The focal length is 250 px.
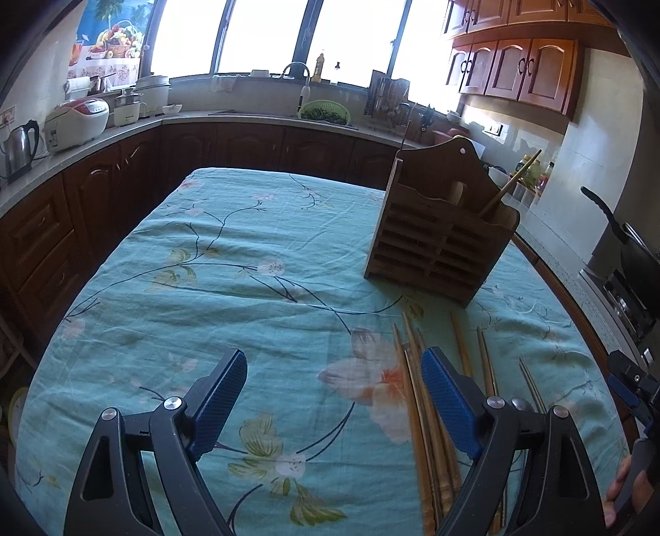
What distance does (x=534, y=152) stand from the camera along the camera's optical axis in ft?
3.208

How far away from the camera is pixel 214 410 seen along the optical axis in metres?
0.074

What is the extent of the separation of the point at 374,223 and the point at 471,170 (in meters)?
0.199

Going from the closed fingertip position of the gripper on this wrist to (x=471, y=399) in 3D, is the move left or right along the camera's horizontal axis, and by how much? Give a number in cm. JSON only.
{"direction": "right", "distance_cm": 4.8}

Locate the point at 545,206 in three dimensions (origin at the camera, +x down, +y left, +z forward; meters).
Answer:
(-0.302, -0.855, 0.740)

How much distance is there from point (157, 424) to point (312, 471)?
0.410ft

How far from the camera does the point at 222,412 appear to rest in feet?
0.261

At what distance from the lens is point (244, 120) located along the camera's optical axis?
1047 millimetres

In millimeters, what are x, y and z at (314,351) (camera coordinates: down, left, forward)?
(60, 16, 218)

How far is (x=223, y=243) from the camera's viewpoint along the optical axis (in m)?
0.301

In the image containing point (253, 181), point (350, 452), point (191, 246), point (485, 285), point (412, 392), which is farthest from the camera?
point (253, 181)

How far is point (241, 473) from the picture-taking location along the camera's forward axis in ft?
0.417

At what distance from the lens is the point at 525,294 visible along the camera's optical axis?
14.48 inches

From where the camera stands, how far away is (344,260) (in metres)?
0.328

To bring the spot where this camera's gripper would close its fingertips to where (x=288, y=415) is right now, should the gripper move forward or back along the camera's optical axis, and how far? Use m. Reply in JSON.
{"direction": "forward", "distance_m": 0.038}

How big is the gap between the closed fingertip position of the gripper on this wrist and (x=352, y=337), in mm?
111

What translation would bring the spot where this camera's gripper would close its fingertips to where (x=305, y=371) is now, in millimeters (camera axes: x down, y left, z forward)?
(39, 23, 70)

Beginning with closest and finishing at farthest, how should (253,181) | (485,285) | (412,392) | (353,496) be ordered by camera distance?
(353,496), (412,392), (485,285), (253,181)

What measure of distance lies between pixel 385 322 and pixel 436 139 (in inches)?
70.37

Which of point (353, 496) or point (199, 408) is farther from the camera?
point (353, 496)

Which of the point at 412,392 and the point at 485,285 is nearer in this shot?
the point at 412,392

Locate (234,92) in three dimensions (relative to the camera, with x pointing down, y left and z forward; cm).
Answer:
(-136.8, 71.5, 138.5)

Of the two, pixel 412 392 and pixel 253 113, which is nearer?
pixel 412 392

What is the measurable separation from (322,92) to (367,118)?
36.9cm

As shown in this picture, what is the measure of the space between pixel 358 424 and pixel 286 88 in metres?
1.956

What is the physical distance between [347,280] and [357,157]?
1135mm

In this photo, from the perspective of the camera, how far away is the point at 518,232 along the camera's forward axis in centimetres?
55.4
